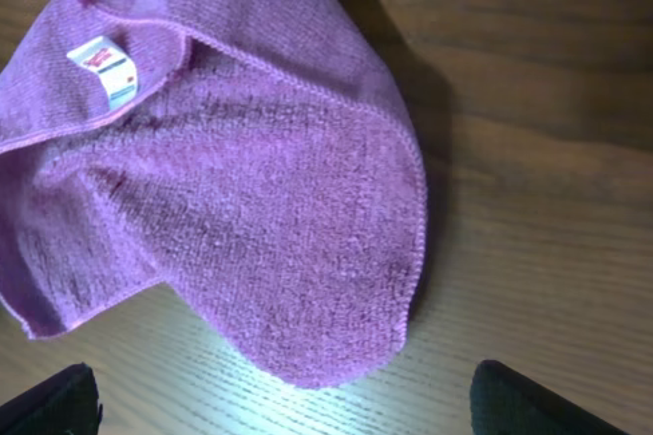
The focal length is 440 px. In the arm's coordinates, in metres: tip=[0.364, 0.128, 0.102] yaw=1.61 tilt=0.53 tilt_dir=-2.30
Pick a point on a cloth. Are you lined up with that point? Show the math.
Cloth: at (232, 189)
Spot straight below the gripper: (362, 310)
Offset right in the image ≈ -0.068 m
Offset up in the image ≈ 0.051 m
Image right, in the arm's axes = (cos(yaw), sin(yaw)) = (cos(1.61), sin(1.61)) = (-0.039, 0.999)
Image up, in the arm's axes = (-sin(yaw), cos(yaw)) = (-0.999, -0.039)
Move = offset right × image right + offset up × image up = -0.068 × (-0.039, 0.999) + 0.051 × (-0.999, -0.039) = (-0.048, -0.070) m
Target = tip + move = (0.364, 0.128) + (-0.048, -0.070) = (0.316, 0.058) m
Distance to move = √((-0.048)² + (-0.070)²) = 0.085 m
Lined up (within 0.02 m)? 0.085 ≥ 0.02, so no
